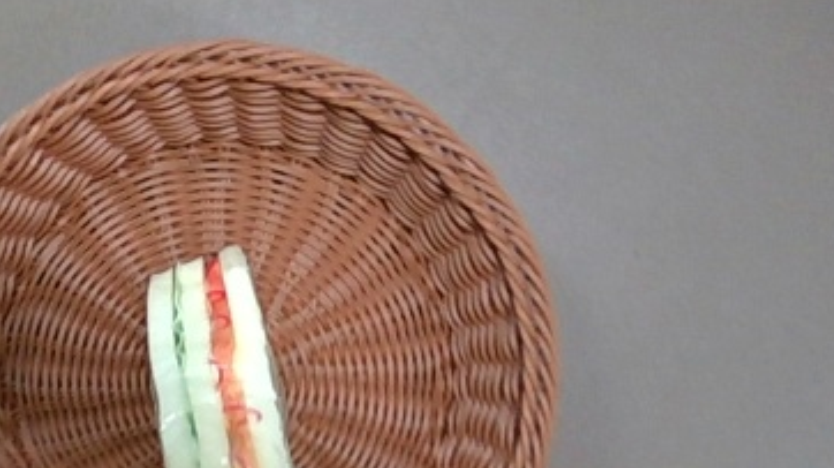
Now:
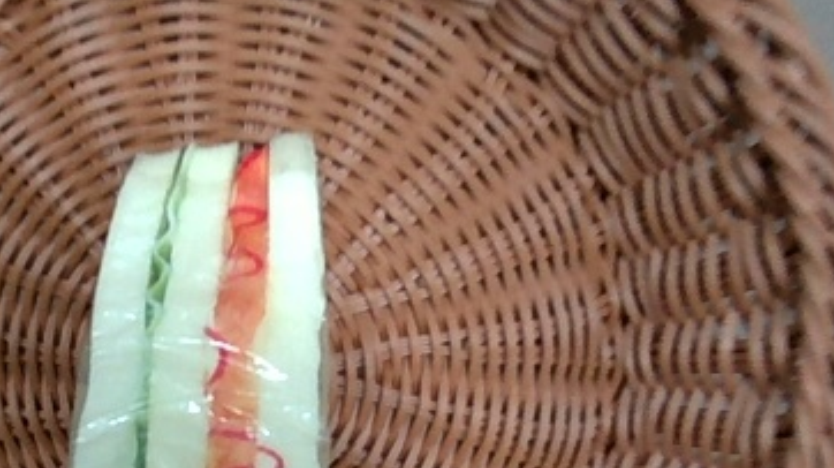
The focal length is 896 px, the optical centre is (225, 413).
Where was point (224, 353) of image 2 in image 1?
[221, 370]
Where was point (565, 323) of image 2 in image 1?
[406, 306]
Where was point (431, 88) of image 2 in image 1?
[299, 199]
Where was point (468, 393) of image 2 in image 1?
[362, 357]
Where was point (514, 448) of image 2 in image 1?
[397, 382]
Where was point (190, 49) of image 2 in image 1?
[164, 212]
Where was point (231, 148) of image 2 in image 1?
[199, 261]
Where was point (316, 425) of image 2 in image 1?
[274, 393]
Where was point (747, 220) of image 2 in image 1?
[471, 235]
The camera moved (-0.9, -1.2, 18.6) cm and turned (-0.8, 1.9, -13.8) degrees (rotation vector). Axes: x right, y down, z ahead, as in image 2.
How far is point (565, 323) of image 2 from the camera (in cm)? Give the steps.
Match in image 1: (406, 306)
Lens distortion: small
Without the rotation = (406, 306) rotated by (0.8, -1.9, 13.8) degrees = (397, 337)
Parallax in x = 397 - 565 = -168 px
Pixels from centre = 397 - 225 = 172 px
Depth = (focal length × move right - pixels from centre × move ahead) / parallax = (896 × (-0.9) - 172 × 18.6) / (-168) = (-806.4 - 3199.2) / (-168) = -4005.6 / (-168) = 23.8 cm
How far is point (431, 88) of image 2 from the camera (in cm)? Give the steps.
Match in image 1: (299, 199)
Lens distortion: small
Without the rotation = (299, 199) rotated by (0.8, -1.9, 13.8) degrees = (320, 207)
Parallax in y = 207 - 88 = 119 px
Pixels from centre = 207 - 413 = -206 px
Depth = (focal length × move down - pixels from centre × move ahead) / parallax = (896 × (-1.2) - (-206) × 18.6) / 119 = (-1075.2 - (-3831.6)) / 119 = 2756.4 / 119 = 23.2 cm
